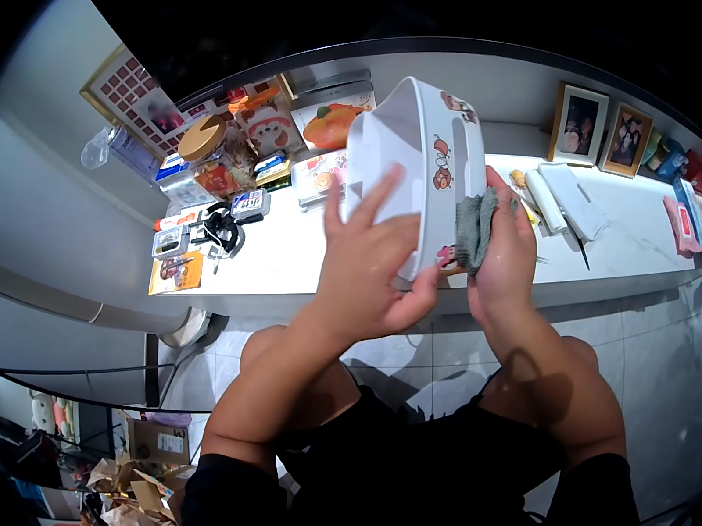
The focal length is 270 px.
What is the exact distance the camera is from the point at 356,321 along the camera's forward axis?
228mm

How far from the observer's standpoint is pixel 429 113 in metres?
0.207

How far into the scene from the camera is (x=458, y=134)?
0.232 meters

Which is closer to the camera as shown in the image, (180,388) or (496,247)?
(496,247)

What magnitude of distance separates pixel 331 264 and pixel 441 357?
62.6 cm

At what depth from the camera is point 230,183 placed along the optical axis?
50.8 centimetres

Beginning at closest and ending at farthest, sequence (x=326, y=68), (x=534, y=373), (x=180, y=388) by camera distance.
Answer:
(x=534, y=373)
(x=326, y=68)
(x=180, y=388)

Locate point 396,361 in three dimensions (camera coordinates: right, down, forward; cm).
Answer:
(13.4, 29.7, 76.4)

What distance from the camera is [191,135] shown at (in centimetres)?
42.7

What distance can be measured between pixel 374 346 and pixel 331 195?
0.640 metres

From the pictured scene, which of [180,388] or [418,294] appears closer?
[418,294]

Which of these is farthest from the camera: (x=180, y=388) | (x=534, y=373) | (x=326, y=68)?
(x=180, y=388)

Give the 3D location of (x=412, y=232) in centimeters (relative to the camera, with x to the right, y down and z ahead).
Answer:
(5.1, -2.5, 21.9)

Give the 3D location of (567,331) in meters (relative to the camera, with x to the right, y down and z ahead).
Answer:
(0.706, 0.219, 0.647)

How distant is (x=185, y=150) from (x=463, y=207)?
19.73 inches

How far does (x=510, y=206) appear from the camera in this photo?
0.760ft

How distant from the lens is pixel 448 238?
235 millimetres

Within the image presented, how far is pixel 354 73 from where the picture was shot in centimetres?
42.7

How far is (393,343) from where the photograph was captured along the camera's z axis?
78.9cm

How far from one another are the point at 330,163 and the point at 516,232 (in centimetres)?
38.8

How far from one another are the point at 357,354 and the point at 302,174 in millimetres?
556

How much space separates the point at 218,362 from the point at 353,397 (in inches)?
26.70

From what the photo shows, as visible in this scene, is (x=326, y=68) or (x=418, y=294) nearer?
(x=418, y=294)
